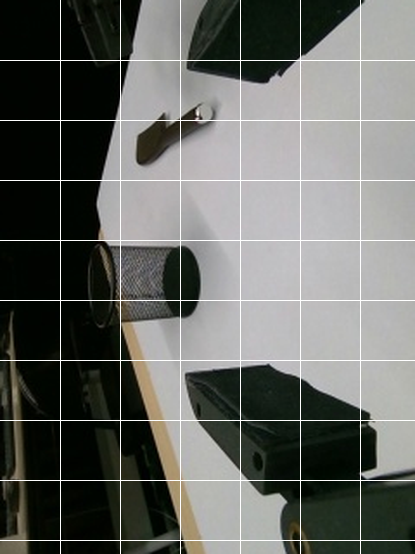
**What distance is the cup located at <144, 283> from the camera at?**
377 millimetres

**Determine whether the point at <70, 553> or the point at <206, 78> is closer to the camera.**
The point at <206, 78>

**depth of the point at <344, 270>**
249 millimetres

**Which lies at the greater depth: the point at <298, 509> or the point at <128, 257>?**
The point at <128, 257>

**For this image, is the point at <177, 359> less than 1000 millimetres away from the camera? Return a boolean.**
True

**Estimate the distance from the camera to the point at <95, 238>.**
1563 millimetres

